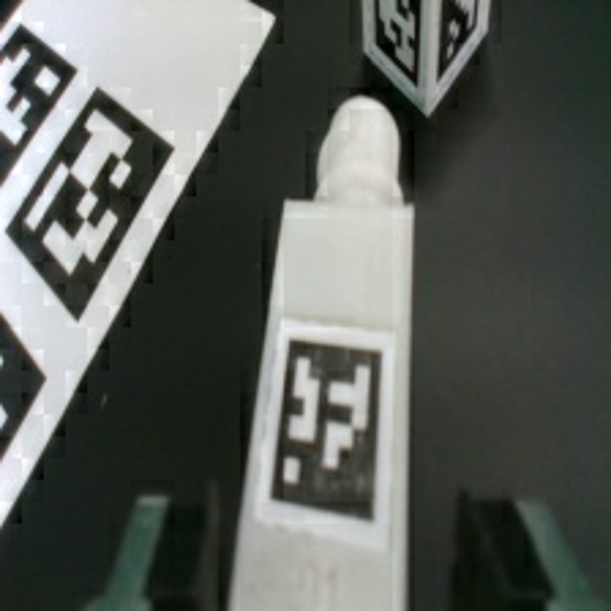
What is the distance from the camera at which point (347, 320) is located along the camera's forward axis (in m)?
0.090

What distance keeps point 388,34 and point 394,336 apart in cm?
7.6

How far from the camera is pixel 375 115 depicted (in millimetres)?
116

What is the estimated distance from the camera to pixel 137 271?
143 millimetres

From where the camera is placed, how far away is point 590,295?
113 millimetres

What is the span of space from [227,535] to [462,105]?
0.340 feet

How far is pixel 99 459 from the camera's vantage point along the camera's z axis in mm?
124

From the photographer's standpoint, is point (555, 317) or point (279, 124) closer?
point (555, 317)

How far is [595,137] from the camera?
5.03 inches

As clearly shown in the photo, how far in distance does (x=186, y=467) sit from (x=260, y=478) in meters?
0.042

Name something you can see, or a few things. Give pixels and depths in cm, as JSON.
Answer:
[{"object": "white chair bar", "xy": [350, 260], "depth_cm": 8.7}, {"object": "black table", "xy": [519, 301], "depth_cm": 11.6}]

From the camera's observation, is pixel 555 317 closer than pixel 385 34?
Yes

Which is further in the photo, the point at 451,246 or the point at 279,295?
the point at 451,246

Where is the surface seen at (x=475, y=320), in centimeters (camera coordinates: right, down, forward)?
(4.5, 0.3, 11.6)

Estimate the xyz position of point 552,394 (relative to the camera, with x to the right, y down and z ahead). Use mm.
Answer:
(60, 13, 107)

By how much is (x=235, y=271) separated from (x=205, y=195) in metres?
0.023

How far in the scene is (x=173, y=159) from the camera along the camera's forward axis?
0.157 m

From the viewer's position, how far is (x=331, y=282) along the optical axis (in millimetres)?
87
